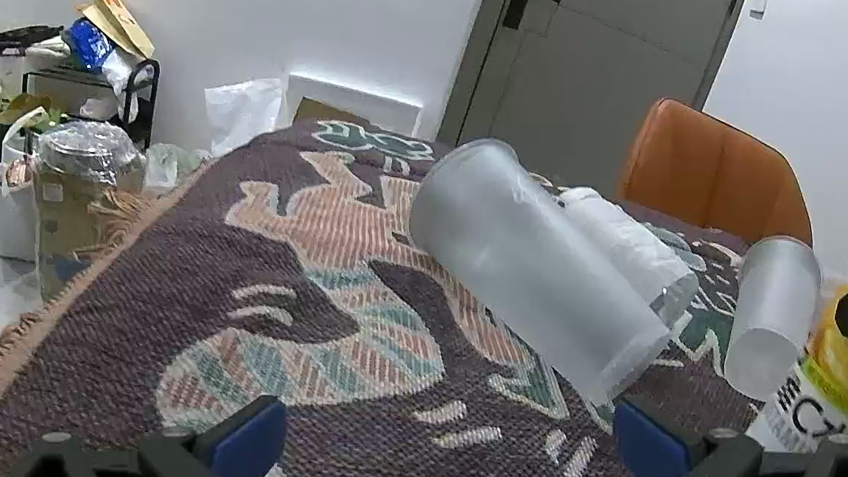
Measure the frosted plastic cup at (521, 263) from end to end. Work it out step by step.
Actual size ≈ 15.7 cm
Edge pixels: (435, 164), (628, 384)
Size in the image = √((628 - 435)² + (384 - 164)²) = 293 px
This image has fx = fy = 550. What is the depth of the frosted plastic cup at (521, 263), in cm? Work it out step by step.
Distance = focal length × actual size / size in the image = 550 × 15.7 / 293 = 29.5 cm
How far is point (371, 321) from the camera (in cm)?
26.7
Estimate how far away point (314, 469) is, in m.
0.177
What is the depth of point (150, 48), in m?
1.445
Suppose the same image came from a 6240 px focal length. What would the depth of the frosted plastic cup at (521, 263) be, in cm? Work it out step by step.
Distance = focal length × actual size / size in the image = 6240 × 15.7 / 293 = 334.4 cm
